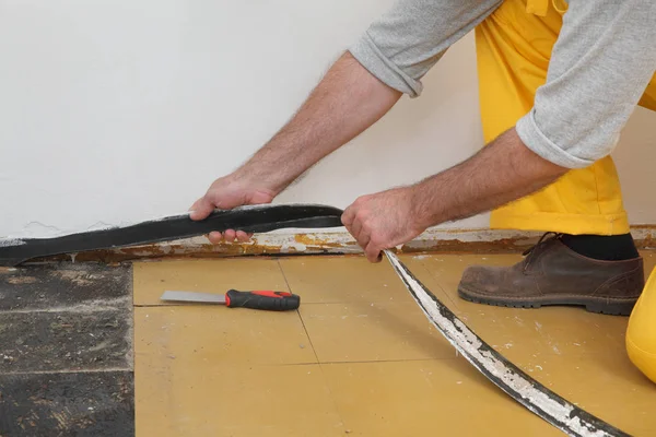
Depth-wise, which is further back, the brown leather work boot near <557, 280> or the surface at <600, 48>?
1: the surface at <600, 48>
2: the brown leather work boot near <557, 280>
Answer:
2
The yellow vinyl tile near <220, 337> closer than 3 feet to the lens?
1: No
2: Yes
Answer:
1
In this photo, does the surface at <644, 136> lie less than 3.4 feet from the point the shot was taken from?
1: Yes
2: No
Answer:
2
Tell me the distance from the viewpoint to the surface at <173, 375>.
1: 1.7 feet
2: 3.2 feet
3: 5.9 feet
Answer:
3
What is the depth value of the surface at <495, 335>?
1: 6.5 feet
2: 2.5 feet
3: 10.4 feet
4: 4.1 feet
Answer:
1
